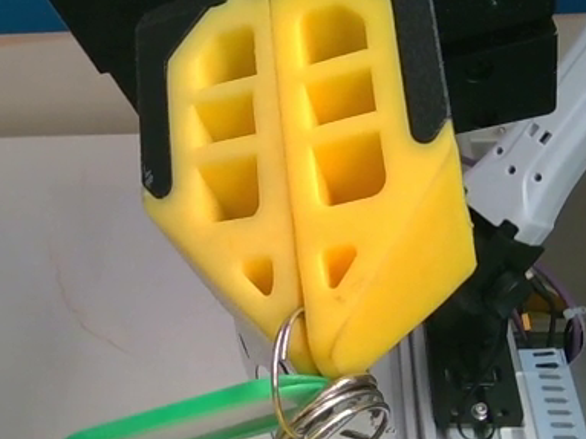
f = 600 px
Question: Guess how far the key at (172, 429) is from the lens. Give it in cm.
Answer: Approx. 9.2 centimeters

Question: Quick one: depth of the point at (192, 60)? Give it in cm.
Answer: Approx. 10.4 centimeters

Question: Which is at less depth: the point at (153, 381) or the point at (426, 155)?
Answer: The point at (426, 155)

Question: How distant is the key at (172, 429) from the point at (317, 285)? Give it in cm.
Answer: Approx. 3.3 centimeters

